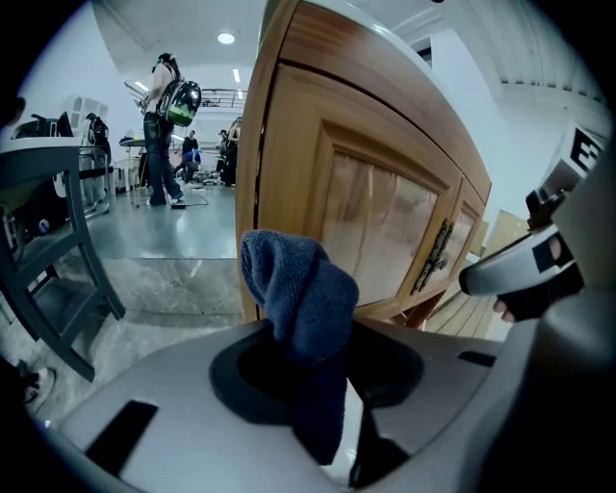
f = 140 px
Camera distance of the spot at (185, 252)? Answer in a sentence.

The spot at (185, 252) sits 18.4 in from the camera.

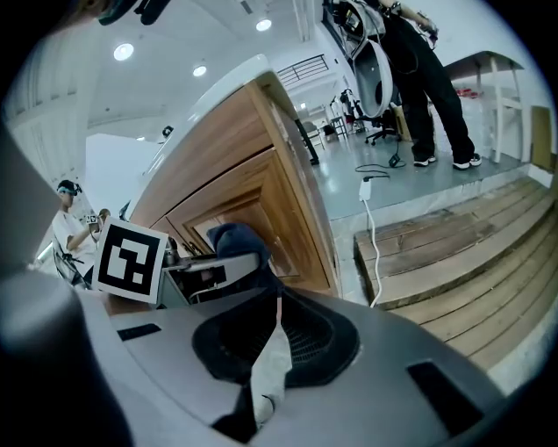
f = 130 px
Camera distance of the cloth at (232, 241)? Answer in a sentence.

The cloth at (232, 241) sits 6.9 in from the camera.

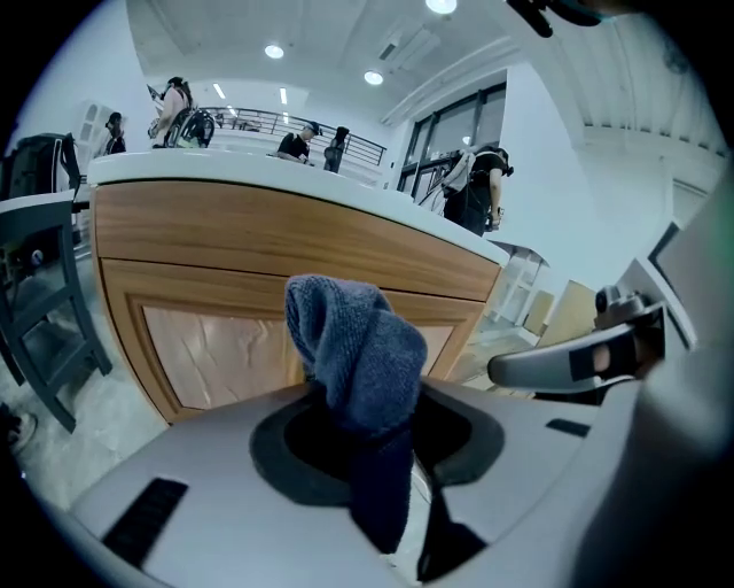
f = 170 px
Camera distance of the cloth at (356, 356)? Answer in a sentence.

The cloth at (356, 356) sits 2.7 in from the camera.

